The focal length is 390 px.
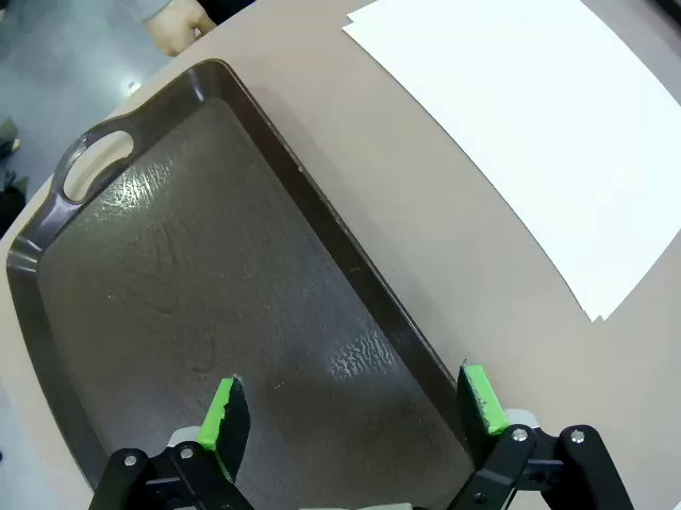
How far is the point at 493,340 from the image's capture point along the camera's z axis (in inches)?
9.01

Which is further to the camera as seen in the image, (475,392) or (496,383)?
(496,383)

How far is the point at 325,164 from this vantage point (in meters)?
0.263

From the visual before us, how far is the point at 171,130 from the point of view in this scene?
28.3cm

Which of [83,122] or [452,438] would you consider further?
[83,122]

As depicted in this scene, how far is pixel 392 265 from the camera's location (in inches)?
9.67

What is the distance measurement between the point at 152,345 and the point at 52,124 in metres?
1.858

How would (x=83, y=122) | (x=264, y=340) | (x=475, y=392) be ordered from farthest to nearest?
(x=83, y=122) > (x=264, y=340) > (x=475, y=392)

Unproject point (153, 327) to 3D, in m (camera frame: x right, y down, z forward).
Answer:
(-0.138, 0.051, 0.260)

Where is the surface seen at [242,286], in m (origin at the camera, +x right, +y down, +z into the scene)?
(-0.066, 0.018, 0.254)

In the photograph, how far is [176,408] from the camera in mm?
248

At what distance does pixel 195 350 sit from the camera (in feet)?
0.827

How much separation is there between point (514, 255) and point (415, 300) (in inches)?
2.85

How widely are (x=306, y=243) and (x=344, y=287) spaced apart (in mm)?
38

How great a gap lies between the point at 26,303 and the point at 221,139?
0.241 meters

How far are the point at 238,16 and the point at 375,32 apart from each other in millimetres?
132

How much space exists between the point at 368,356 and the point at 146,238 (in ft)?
0.616

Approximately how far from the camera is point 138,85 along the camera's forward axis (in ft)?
4.443

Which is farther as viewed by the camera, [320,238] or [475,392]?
[320,238]

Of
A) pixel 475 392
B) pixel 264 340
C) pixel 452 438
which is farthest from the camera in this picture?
pixel 264 340

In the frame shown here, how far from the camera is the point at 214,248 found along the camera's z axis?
261 mm

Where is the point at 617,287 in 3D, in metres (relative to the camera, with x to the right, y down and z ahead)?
(0.194, 0.020, 0.220)

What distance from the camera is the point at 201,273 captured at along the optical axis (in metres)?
0.260
